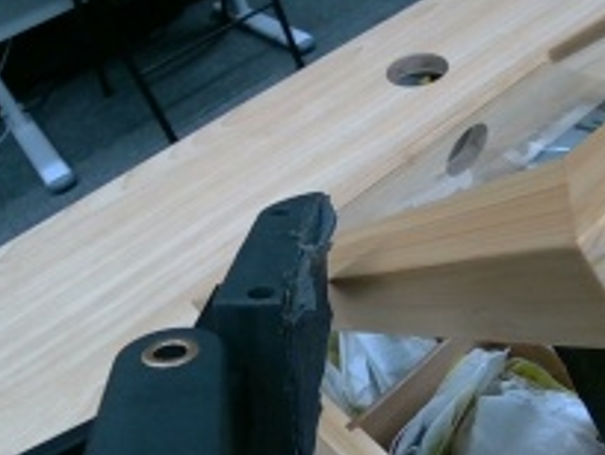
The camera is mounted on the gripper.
<question>Please give distance of pixel (455,406) from pixel (122,169). [cm] Just the number.</question>
<answer>164.6</answer>
<question>If I'm looking through this camera, how far away is pixel (491,429)? [cm] Just the number.</question>
<answer>20.7</answer>
<question>How far is pixel (455,406) from me, looking through this camera? [cm] Just the number.</question>
<answer>21.3</answer>
<question>Pixel (553,397) or pixel (16,273), which one's closer?</question>
<answer>pixel (553,397)</answer>
<question>Of pixel (526,28) and pixel (122,169), which has the smaller depth?</question>
<answer>pixel (526,28)</answer>
<question>What is the direct line distance between pixel (553,397) and pixel (526,28)? [cm] Just the number.</question>
<answer>39.7</answer>
<question>How far is pixel (411,394) from me, looking through this camera? [cm] Just the number.</question>
<answer>22.0</answer>
